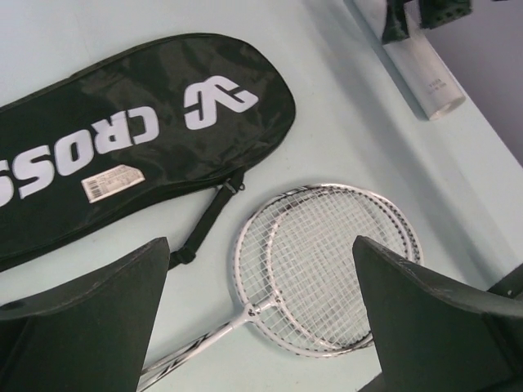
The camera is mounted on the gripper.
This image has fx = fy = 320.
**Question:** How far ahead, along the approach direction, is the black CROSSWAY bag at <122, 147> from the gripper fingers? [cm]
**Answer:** Around 20.4 centimeters

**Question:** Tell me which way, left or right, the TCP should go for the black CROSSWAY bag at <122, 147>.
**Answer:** Left

